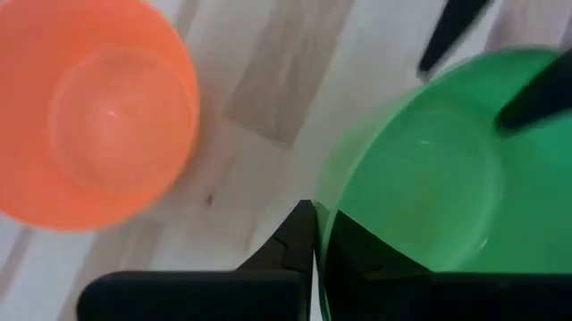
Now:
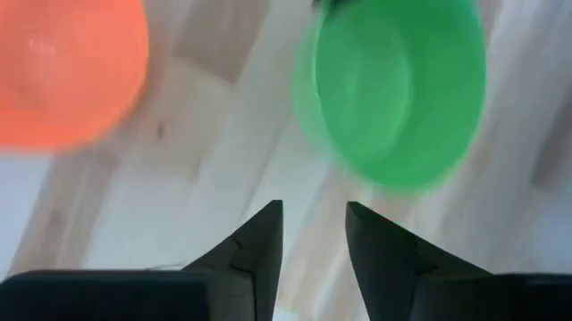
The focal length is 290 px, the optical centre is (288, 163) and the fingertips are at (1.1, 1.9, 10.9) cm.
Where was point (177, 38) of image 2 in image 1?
[230, 100]
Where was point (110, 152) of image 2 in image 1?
[157, 220]
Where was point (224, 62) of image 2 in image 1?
[278, 123]
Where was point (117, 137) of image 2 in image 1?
[165, 205]
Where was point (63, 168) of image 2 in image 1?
[109, 239]
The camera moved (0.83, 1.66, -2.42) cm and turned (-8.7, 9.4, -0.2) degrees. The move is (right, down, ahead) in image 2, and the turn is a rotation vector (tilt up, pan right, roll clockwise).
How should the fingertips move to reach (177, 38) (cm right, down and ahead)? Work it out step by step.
In image 1: (230, 100)
Lens distortion: small
Without the rotation = (230, 100) rotated by (8.7, -9.4, 0.2) degrees = (174, 47)
Disparity in y = 47 - 38 = 9 px, too small to triangulate
Depth by eye ≈ 19.3 cm
Right of the camera = (x - centre x) · depth / focal length = (177 - 288) · 19.3 / 290 = -7.4 cm
Down from the camera = (y - centre y) · depth / focal length = (38 - 163) · 19.3 / 290 = -8.3 cm
Offset = (right, down, depth) - fingertips = (-7.4, -8.3, 19.3) - (1.1, 1.9, 10.9) = (-8.5, -10.2, 8.4) cm
Is that point where the fingertips would close? no
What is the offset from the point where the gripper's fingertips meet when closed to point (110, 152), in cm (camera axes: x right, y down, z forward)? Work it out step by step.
In image 1: (157, 220)
Lens distortion: small
Without the rotation = (157, 220) rotated by (8.7, -9.4, 0.2) degrees = (98, 178)
Disparity in y = 178 - 152 = 26 px
Pixels from centre = 178 - 163 = 15 px
Depth = (focal length · move down - pixels from centre · move ahead) / disparity = (290 · 1.66 - 15 · (-2.42)) / 26 = (481.4 - (-36.3)) / 26 = 517.7 / 26 = 19.9 cm
Right of the camera = (x - centre x) · depth / focal length = (110 - 288) · 19.9 / 290 = -12.2 cm
Down from the camera = (y - centre y) · depth / focal length = (152 - 163) · 19.9 / 290 = -0.8 cm
Offset = (right, down, depth) - fingertips = (-12.2, -0.8, 19.9) - (1.1, 1.9, 10.9) = (-13.3, -2.7, 9.0) cm
Is that point where the fingertips would close? no
